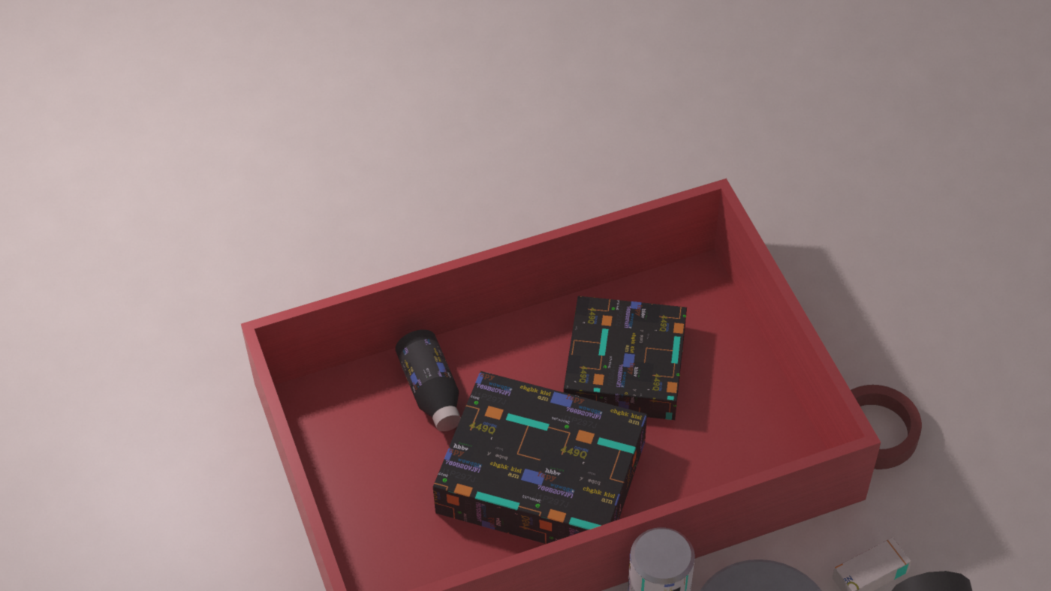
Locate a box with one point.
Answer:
[627,355]

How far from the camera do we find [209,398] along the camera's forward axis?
213.9cm

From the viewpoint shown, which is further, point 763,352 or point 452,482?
point 763,352

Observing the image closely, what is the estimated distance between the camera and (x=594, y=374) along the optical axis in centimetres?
209.9

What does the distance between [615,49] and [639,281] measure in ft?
1.314

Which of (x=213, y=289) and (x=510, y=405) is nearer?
(x=510, y=405)

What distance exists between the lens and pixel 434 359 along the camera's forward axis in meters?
2.105

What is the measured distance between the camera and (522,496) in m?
1.981

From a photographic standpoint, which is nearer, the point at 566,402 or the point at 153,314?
the point at 566,402

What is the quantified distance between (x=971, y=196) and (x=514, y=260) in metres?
0.613

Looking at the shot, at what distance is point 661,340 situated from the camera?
2.127 m

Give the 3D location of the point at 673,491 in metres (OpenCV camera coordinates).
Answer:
(0.167, 0.221, 2.051)

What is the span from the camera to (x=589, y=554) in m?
1.905

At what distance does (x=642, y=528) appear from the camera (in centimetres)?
190.2

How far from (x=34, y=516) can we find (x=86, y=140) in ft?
1.860

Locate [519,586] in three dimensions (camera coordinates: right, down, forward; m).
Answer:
(-0.006, 0.304, 1.902)

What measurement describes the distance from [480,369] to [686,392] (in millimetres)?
245

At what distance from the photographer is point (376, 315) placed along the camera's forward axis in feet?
6.934
